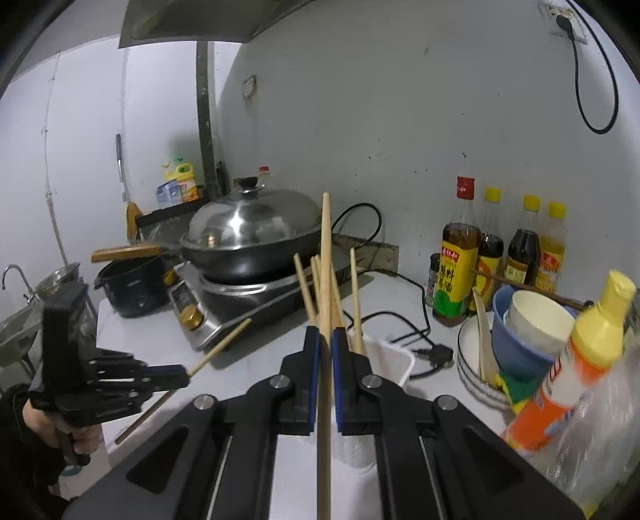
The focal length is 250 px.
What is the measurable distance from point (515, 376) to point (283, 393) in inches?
12.03

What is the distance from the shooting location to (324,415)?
0.107 metres

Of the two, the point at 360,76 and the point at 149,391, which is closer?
the point at 149,391

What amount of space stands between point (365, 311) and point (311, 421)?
0.426m

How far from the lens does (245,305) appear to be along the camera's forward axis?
384 millimetres

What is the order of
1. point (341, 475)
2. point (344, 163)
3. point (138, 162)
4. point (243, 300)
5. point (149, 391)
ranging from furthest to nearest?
point (138, 162)
point (344, 163)
point (243, 300)
point (341, 475)
point (149, 391)

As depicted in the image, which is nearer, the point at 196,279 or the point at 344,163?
the point at 196,279

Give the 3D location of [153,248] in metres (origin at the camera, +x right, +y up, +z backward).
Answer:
(-0.348, 0.040, -0.415)

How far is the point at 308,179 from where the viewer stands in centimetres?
70.9

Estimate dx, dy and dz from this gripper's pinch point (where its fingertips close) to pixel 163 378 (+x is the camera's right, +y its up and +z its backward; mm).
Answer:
(-156, -70, -53)

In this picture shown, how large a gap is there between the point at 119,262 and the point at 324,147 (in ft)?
2.336

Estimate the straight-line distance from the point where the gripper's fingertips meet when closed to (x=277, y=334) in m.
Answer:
0.331

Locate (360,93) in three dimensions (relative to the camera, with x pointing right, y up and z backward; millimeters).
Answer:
(89, 420, -477)

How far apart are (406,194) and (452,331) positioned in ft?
1.015

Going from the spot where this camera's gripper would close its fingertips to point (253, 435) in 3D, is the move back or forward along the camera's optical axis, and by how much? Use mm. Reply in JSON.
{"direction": "back", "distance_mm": 75}

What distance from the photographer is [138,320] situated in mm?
490

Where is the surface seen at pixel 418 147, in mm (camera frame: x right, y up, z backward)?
(201, 256, -447)

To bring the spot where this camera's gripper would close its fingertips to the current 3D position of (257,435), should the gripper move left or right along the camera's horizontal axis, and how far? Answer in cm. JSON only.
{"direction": "left", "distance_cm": 1.9}

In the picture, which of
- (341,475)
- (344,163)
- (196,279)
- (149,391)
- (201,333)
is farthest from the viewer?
(344,163)

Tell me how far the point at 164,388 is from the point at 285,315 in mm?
305

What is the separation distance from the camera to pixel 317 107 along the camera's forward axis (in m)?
0.579

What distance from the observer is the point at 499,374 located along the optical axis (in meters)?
0.233

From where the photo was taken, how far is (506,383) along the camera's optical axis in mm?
209

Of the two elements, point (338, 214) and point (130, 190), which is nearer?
point (338, 214)

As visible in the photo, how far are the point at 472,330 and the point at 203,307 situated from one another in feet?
1.501

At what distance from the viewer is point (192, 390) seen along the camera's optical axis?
311 millimetres

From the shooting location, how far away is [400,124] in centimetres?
45.1
